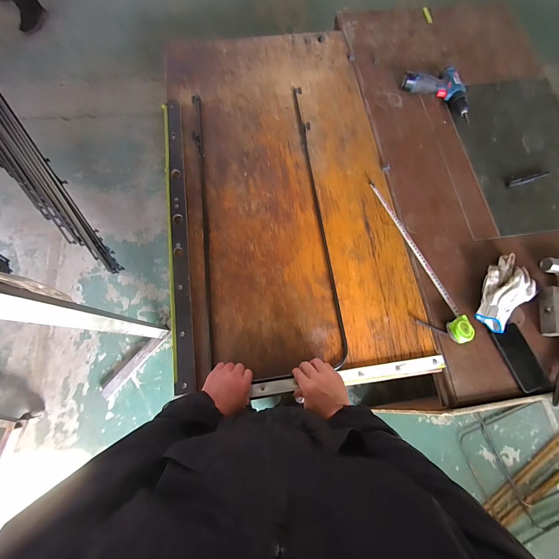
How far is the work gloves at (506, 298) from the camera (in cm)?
69.5
